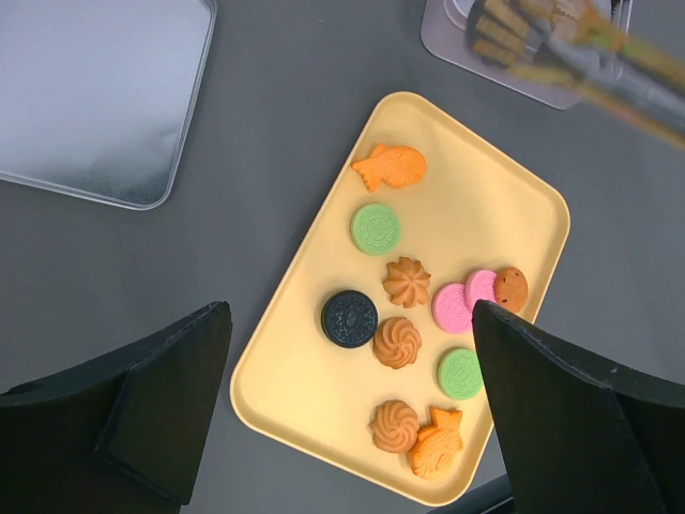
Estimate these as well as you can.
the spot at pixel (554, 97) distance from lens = 0.404 meters
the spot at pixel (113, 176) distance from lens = 0.298 meters
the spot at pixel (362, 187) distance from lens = 0.353 meters
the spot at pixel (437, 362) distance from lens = 0.359 meters
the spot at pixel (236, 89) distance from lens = 0.331 meters
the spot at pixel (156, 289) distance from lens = 0.302 meters
